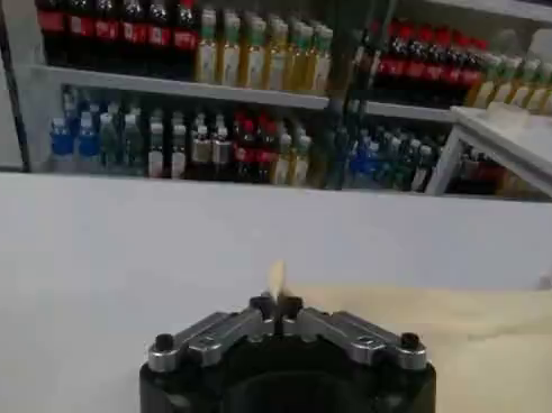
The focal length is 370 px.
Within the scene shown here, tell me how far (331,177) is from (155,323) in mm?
1086

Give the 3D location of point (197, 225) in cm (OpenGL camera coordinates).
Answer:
(-8.5, -2.0, -39.6)

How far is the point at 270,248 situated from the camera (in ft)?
1.268

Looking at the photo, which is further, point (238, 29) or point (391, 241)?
point (238, 29)

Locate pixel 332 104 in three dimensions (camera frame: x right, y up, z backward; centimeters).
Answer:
(18.3, 33.5, -124.0)

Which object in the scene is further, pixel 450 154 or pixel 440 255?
pixel 450 154

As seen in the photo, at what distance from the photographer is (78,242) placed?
335mm

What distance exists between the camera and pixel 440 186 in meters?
1.260

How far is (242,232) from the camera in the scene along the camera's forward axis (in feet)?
1.313

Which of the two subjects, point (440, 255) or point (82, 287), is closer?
point (82, 287)

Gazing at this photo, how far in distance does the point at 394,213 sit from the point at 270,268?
22.2cm

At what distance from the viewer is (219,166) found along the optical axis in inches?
50.28

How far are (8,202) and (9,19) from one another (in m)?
0.811

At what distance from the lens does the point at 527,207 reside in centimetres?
60.7

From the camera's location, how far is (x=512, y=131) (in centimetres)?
103.3

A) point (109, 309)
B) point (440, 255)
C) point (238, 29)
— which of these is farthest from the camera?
point (238, 29)

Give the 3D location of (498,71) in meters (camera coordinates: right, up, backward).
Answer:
(0.782, 0.477, -1.356)

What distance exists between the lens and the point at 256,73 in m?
1.171

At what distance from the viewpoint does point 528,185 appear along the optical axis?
1.559 meters

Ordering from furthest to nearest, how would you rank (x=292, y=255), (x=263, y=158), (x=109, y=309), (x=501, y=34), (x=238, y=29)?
(x=501, y=34) → (x=263, y=158) → (x=238, y=29) → (x=292, y=255) → (x=109, y=309)

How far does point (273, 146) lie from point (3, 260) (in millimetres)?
1058

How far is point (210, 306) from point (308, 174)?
3.702 feet

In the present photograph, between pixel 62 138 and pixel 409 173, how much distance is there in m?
1.223
